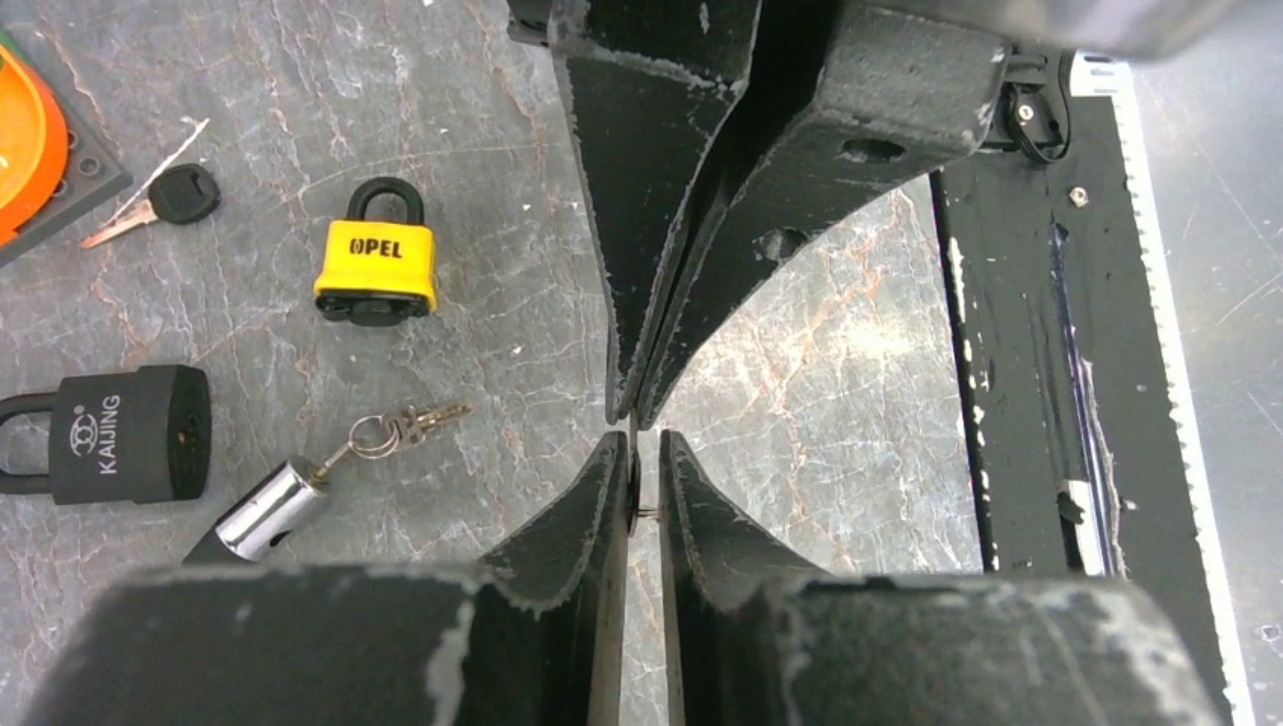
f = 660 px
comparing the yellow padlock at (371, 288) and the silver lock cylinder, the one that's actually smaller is the silver lock cylinder.
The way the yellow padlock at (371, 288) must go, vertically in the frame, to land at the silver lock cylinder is down.
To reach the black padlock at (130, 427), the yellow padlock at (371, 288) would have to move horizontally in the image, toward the left.
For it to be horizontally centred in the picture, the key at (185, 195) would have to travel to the right.
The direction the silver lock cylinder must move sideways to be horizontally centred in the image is right.
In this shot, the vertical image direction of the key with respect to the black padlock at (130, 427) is up.
